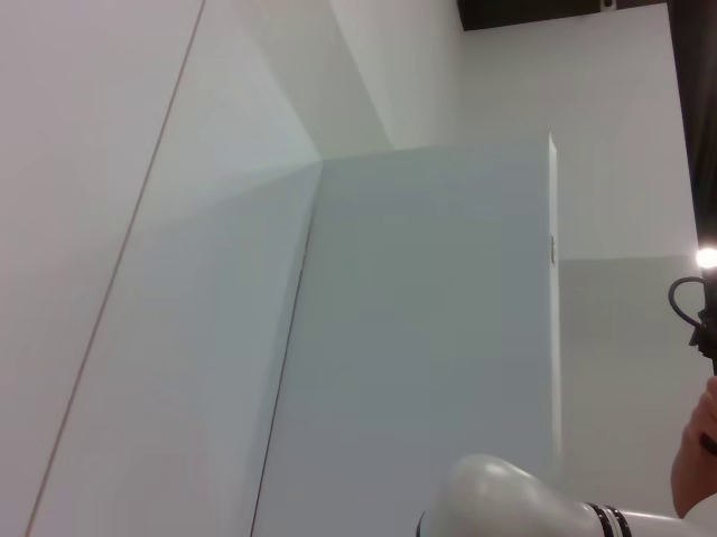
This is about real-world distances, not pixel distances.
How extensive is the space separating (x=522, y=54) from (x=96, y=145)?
2242 mm

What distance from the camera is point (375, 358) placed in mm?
980

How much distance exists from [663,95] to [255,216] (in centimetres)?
179.9

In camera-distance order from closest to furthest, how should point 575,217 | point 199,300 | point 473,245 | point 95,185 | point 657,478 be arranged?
1. point 95,185
2. point 199,300
3. point 473,245
4. point 657,478
5. point 575,217

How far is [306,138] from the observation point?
1166 millimetres

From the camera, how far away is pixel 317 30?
125.7 centimetres

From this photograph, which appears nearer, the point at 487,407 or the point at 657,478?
the point at 487,407

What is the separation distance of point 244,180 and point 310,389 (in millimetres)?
315

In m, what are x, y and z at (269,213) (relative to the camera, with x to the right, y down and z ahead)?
(-0.121, -0.087, 1.011)

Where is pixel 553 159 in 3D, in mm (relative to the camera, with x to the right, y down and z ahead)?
(318, -177, 1078)

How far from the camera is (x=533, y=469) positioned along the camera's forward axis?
83.0 cm

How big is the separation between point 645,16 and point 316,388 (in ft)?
7.030

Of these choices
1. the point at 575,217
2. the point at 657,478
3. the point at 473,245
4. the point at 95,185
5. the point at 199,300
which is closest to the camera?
the point at 95,185

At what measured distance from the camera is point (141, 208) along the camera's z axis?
723 mm

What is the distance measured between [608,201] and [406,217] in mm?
1260

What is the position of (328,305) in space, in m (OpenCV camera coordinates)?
(-0.035, 0.053, 1.055)

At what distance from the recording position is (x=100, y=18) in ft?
2.209

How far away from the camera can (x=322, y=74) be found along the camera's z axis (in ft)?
4.156

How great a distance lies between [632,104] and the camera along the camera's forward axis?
2284 mm

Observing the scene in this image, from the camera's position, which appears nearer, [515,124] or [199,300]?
[199,300]

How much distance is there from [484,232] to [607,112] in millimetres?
1519

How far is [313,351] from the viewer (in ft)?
3.351
